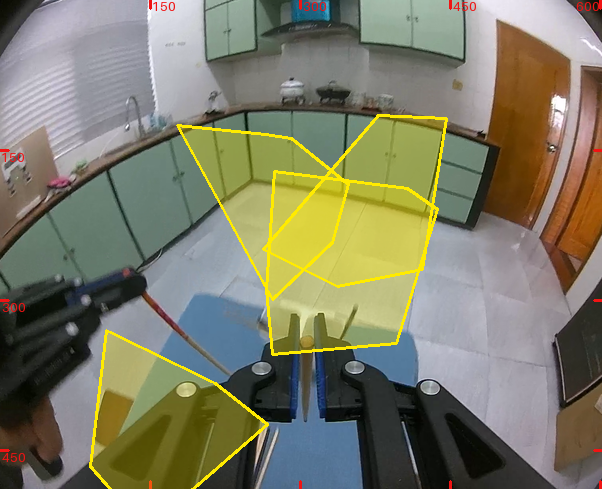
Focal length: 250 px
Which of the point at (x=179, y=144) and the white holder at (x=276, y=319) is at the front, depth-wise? The white holder at (x=276, y=319).
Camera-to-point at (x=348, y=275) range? Around 4.6 ft.
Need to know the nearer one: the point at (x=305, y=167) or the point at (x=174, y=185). The point at (x=174, y=185).
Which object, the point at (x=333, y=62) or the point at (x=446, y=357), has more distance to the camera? The point at (x=333, y=62).
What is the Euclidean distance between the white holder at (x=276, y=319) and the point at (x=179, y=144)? Around 5.1 ft.
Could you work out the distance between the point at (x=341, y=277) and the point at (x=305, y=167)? Around 3.8 ft.
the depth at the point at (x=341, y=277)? Around 4.5 ft.
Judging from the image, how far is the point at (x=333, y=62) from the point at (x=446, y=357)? Around 8.2 ft.
